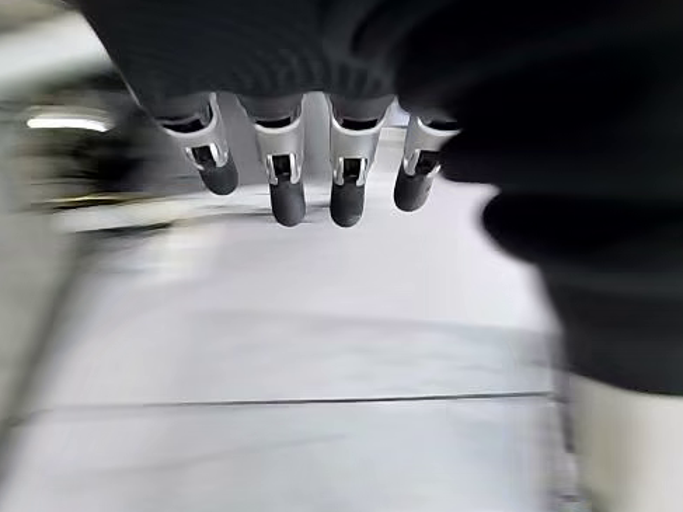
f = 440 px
### what's the real distance point (436, 422) to point (508, 400)
Options: 4 inches | 3 inches
4 inches

### Give me the depth of point (436, 422).
Options: 18 inches | 26 inches
26 inches

### At what distance from the camera does point (94, 504) appear?
Options: 26 inches | 16 inches
26 inches

### How far off is point (508, 400) from whoever took this picture?
Options: 42 inches | 26 inches | 68 inches
26 inches

### Camera-to-point (502, 383) range?
Options: 13 inches | 27 inches | 6 inches | 3 inches
27 inches

